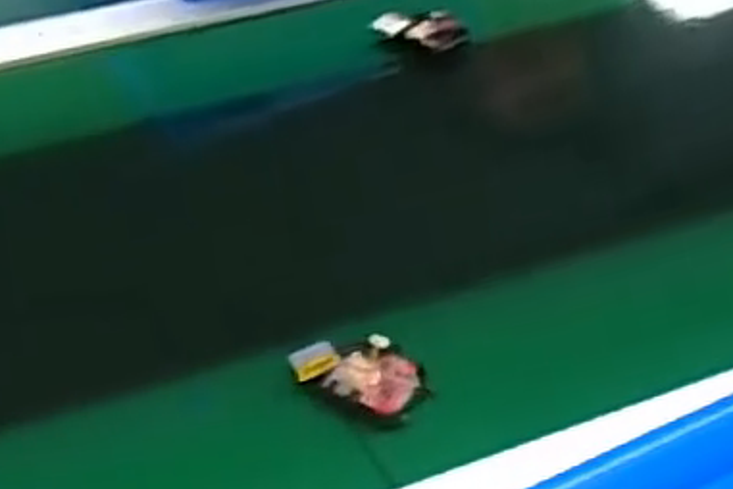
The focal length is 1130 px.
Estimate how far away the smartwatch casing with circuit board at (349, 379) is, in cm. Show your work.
Edge pixels: (293, 351), (407, 414)
Actual size ≈ 5.7 cm
Size in the image = √((407 - 293)² + (414 - 351)²) = 130 px
Distance from the camera = focal length · actual size / size in the image = 1130 · 5.7 / 130 = 49.5 cm
